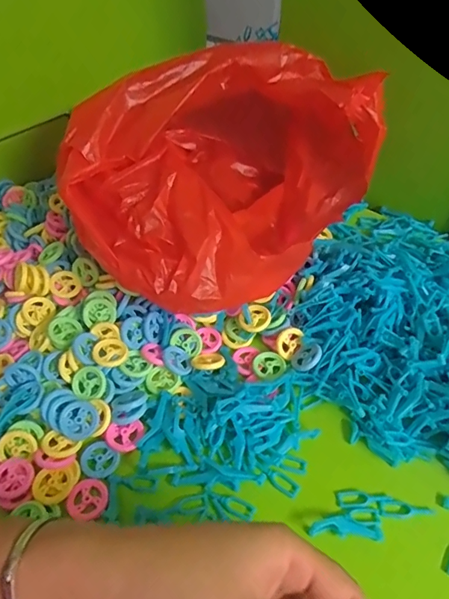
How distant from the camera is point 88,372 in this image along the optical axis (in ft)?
1.26

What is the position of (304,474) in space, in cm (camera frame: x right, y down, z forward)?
(6.2, 13.4, 35.2)

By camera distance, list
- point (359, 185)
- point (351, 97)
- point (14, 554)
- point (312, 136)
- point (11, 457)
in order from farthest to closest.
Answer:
point (312, 136), point (359, 185), point (351, 97), point (11, 457), point (14, 554)

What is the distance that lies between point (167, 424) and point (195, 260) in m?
0.13

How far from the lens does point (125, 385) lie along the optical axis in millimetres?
391

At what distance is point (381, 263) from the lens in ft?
1.49

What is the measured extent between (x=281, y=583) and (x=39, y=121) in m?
0.51

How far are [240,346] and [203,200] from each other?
5.52 inches

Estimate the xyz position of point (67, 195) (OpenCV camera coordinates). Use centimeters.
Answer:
(-13.0, -8.6, 37.8)

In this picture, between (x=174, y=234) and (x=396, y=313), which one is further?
(x=396, y=313)

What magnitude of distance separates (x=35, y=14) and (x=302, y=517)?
457mm

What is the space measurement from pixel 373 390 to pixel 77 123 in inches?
13.63

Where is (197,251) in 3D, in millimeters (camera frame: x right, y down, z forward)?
(-21, -37, 358)

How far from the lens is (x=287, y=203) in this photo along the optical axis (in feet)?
1.53

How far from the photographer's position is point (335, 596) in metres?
0.23

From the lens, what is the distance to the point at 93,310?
41.6cm

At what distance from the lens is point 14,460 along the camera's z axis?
34.9 centimetres

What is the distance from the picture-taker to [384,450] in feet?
1.17

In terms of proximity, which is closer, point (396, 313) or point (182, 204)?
point (182, 204)

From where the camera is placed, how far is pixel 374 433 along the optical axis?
1.192ft

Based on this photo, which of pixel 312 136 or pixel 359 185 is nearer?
pixel 359 185

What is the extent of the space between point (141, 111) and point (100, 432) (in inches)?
11.41

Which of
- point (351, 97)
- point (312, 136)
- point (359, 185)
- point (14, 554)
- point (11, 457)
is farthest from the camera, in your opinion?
point (312, 136)
